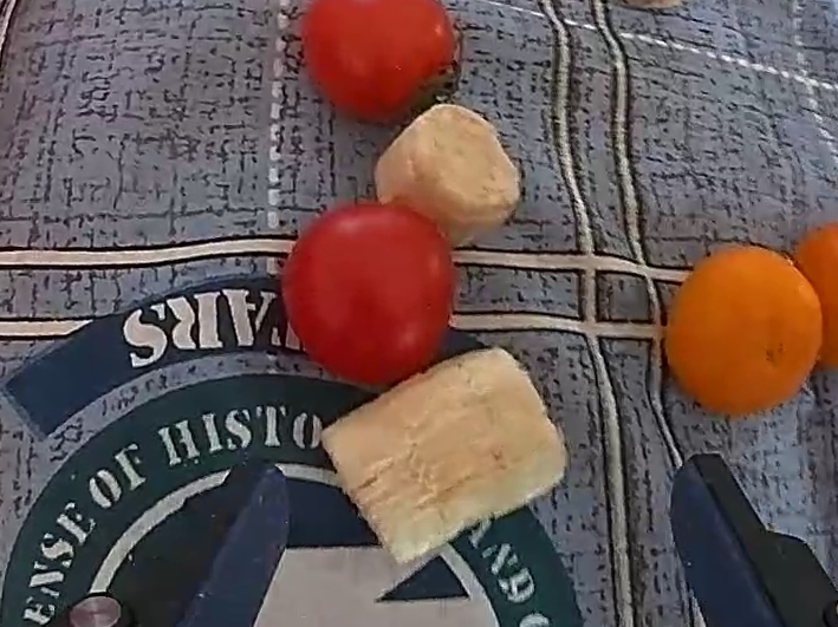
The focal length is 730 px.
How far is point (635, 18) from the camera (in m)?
0.194
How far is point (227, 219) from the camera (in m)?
0.145
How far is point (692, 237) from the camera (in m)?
0.173
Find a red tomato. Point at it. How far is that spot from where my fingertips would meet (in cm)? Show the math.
Where the fingertips would meet: pixel (476, 468), depth ≈ 13.1 cm
Red tomato: pixel (372, 273), depth ≈ 12.5 cm
Forward = object depth - fingertip depth = 12.5 - 13.1 = -0.6 cm
Right of the fingertips ≈ -1.8 cm
Down from the fingertips ≈ -3.6 cm
Straight-line distance = √(forward² + right² + down²) = √((-0.6)² + (-1.8)² + (-3.6)²) = 4.1 cm
